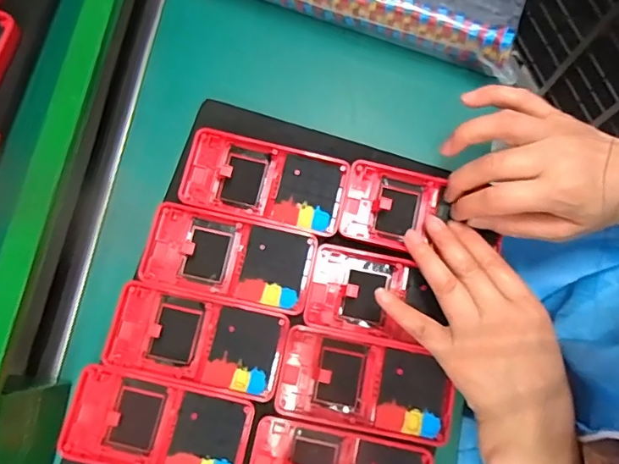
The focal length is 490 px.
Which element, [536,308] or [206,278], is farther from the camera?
[206,278]

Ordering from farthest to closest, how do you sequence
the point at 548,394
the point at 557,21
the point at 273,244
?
the point at 557,21
the point at 273,244
the point at 548,394

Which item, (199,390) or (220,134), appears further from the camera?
(220,134)

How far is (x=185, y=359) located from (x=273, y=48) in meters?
0.27

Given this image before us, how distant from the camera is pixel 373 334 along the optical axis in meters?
0.35

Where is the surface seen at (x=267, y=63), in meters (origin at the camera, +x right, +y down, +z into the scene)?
(-0.038, -0.151, 0.435)

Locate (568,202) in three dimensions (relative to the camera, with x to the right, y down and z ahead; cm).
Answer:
(16.8, -1.9, 31.6)

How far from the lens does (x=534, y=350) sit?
31.8cm

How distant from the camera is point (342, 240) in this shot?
36.6 centimetres

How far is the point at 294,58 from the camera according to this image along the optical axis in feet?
1.41

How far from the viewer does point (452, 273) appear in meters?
0.34

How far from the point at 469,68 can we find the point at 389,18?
82mm

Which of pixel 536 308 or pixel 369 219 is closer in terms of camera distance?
pixel 536 308

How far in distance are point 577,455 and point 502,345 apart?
0.08 metres

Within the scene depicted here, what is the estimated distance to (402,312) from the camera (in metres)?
0.33

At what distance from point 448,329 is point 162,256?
0.696ft

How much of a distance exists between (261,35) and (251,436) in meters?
0.33

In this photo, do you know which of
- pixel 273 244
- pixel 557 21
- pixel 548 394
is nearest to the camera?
pixel 548 394

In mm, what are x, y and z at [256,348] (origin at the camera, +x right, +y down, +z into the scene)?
(-38, 84, 350)

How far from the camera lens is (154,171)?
1.463ft

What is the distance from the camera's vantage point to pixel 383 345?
1.139 ft

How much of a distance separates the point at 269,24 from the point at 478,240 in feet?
0.85

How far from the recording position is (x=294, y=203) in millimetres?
372
